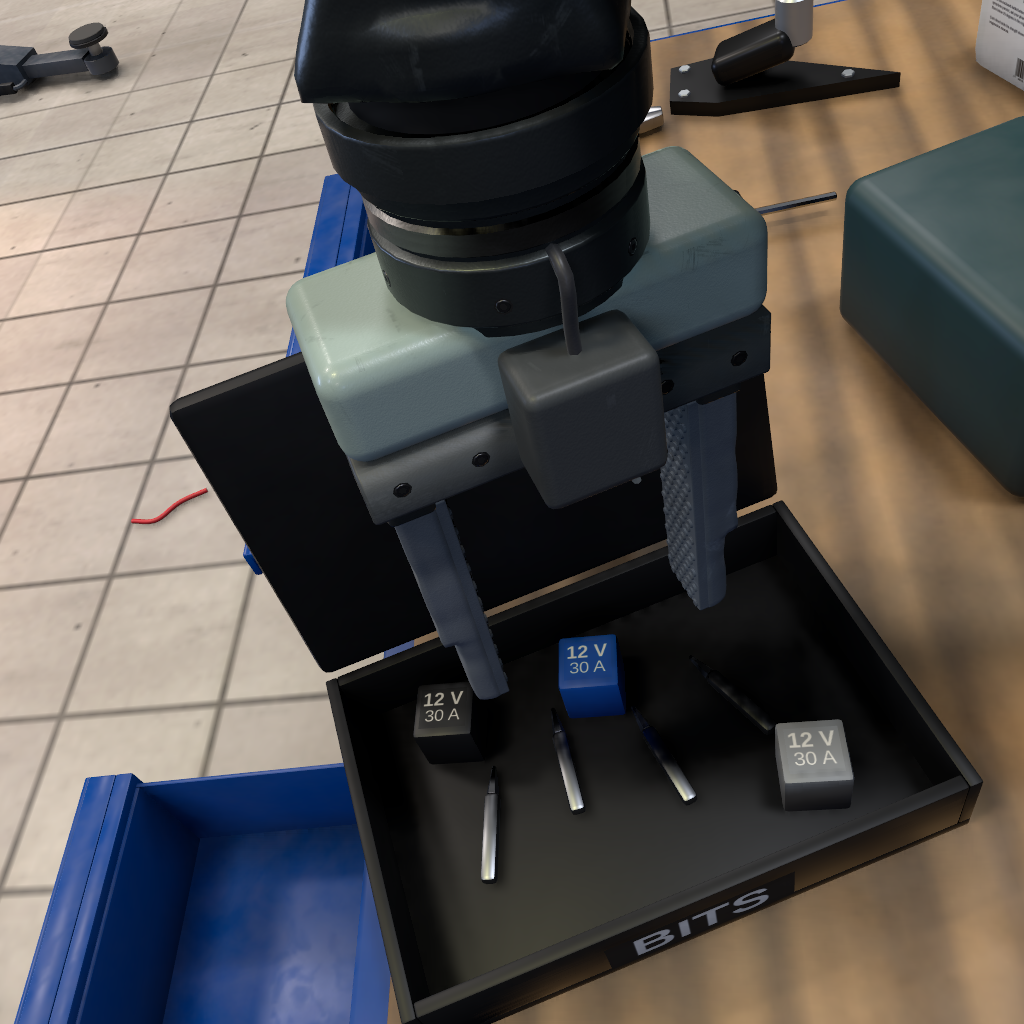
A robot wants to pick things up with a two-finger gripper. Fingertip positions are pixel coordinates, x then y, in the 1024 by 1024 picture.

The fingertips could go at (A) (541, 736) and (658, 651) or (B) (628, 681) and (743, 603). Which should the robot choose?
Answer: A

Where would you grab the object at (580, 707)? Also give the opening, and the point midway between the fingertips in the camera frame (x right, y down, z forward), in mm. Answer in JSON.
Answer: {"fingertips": [[547, 729], [654, 685]], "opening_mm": 55, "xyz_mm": [42, 92, 463]}

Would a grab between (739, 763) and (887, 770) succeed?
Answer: Yes

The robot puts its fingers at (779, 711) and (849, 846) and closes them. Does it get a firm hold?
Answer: No

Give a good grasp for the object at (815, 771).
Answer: [[752, 778], [874, 772]]

